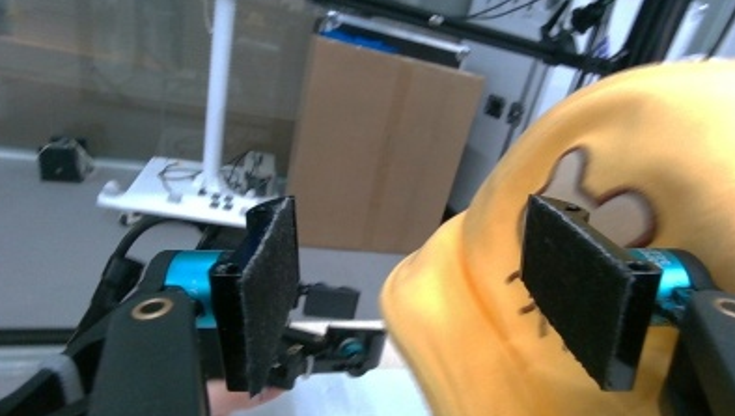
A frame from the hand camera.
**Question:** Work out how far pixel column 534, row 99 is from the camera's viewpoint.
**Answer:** About 1.818 meters.

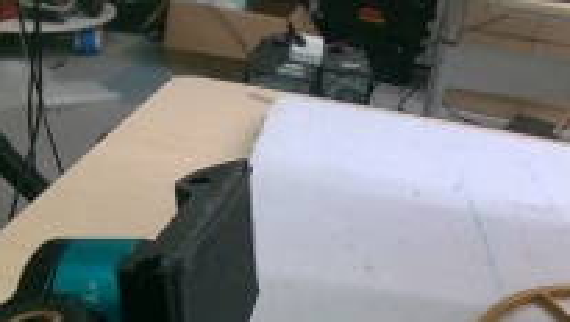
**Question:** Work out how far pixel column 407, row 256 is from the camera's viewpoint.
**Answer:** About 0.280 meters.

